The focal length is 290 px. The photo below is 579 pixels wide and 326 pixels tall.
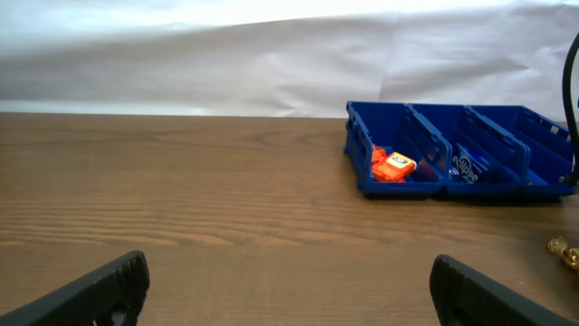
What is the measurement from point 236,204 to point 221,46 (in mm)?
320

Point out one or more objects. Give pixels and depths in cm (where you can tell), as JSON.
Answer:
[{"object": "gold candy", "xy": [564, 249]}, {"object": "orange candies", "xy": [392, 165], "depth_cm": 40.6}, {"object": "tray", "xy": [507, 185], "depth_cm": 37.2}]

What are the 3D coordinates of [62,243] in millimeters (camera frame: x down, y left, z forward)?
(87, 241, 318)

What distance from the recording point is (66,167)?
44.2cm

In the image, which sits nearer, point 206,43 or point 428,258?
point 428,258

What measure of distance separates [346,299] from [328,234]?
0.268 feet

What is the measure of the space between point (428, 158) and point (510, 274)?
0.159 m

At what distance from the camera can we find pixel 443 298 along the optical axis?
8.3 centimetres

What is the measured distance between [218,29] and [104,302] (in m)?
0.533

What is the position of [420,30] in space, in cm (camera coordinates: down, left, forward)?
(-24.3, -25.0, 53.1)

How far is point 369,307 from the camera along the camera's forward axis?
26.4 cm

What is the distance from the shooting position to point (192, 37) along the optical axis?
1.755 feet

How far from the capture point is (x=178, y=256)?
0.307 m

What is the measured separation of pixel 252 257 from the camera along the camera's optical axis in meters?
0.309

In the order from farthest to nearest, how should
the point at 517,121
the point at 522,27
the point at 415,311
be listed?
the point at 522,27 → the point at 517,121 → the point at 415,311

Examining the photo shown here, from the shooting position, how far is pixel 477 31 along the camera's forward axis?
0.535 meters

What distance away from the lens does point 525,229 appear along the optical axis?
0.354m

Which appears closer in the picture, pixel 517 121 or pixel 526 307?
pixel 526 307
